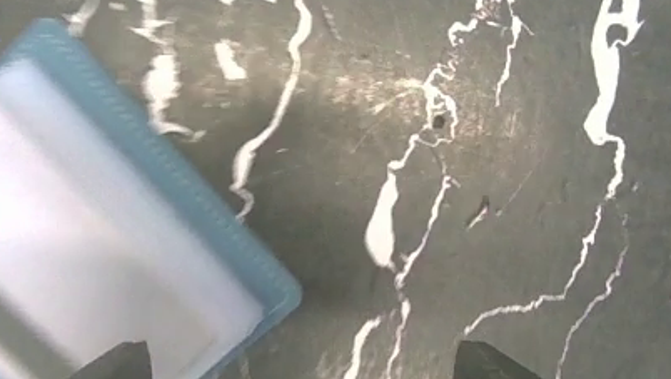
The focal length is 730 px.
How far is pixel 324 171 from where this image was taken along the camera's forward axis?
8.33 inches

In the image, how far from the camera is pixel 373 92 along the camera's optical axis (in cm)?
21.1

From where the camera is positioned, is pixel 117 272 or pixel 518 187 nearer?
pixel 117 272

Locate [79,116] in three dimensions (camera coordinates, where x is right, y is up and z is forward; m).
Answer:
(-0.068, 0.019, 0.193)

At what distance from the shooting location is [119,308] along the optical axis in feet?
0.633

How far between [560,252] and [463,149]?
0.044 meters

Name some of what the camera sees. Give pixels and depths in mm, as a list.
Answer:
- card (52, 239): 191 mm

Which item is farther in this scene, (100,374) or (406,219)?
(406,219)

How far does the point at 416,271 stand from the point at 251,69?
76mm

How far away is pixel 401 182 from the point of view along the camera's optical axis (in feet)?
0.703

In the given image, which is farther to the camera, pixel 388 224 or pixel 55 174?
pixel 388 224

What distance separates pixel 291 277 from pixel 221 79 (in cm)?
6.0

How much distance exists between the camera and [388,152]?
8.39 inches

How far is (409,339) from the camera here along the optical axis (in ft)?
0.716

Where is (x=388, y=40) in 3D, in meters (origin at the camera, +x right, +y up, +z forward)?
(0.015, 0.042, 0.211)

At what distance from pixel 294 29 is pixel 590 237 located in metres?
0.108

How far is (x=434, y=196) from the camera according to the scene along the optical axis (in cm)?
21.6

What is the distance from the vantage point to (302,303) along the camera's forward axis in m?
0.214
